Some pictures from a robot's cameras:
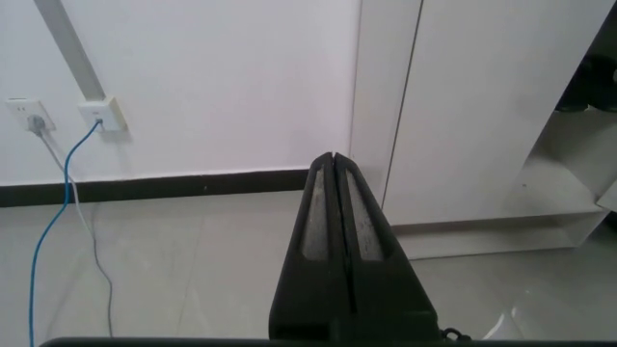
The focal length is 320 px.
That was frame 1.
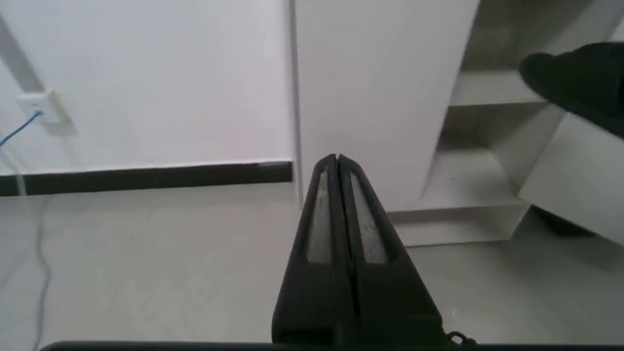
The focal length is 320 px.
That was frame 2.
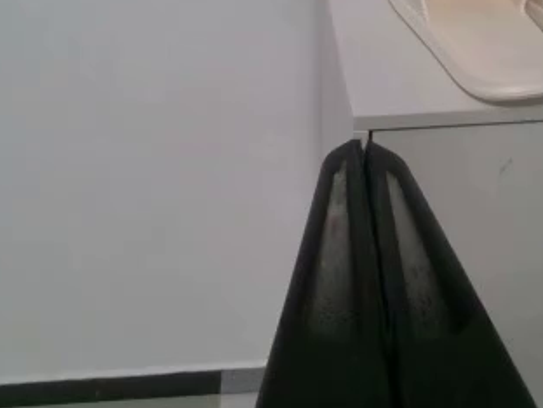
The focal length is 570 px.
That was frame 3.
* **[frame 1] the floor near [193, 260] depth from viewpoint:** 0.78 m
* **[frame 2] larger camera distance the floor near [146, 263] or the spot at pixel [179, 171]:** the spot at pixel [179, 171]
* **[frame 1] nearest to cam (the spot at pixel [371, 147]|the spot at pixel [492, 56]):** the spot at pixel [492, 56]
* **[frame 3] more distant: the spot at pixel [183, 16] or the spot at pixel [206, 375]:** the spot at pixel [206, 375]
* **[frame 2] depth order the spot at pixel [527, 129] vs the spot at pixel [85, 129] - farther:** the spot at pixel [85, 129]
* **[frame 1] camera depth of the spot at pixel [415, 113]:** 0.50 m
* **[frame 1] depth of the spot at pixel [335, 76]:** 0.75 m
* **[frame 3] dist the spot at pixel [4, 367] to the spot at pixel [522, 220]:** 0.92 m
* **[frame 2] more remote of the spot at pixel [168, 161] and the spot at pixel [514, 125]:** the spot at pixel [168, 161]
